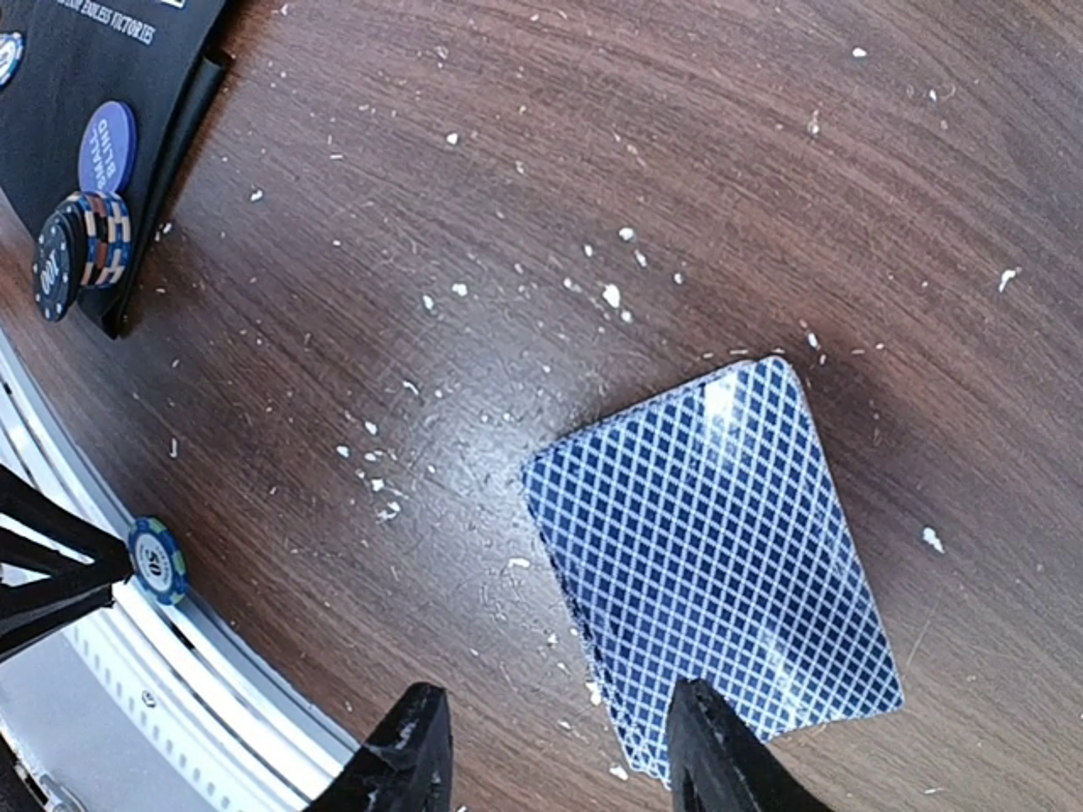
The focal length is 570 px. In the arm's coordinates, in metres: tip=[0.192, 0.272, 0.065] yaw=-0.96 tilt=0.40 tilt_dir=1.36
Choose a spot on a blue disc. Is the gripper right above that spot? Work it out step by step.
Blue disc: pixel (159, 565)
Going straight down, the gripper lands at: (589, 642)
Offset right in the image ≈ -0.189 m
Offset up in the image ≈ -0.022 m, ignoring height (the point only appears above the landing spot because of the viewpoint)
Image right, in the arm's axes = (cos(yaw), sin(yaw)) = (cos(-0.96), sin(-0.96)) = (0.574, -0.819)
Image up, in the arm's axes = (-sin(yaw), cos(yaw)) = (0.819, 0.574)
Move = offset right × image right + offset up × image up = -0.189 × (0.574, -0.819) + (-0.022) × (0.819, 0.574) = (-0.127, 0.142) m
Target = tip + move = (0.192, 0.272) + (-0.127, 0.142) = (0.065, 0.414) m
Length of the move = √((-0.127)² + 0.142²) = 0.191 m
Lined up (within 0.02 m)? 0.191 ≥ 0.02, so no
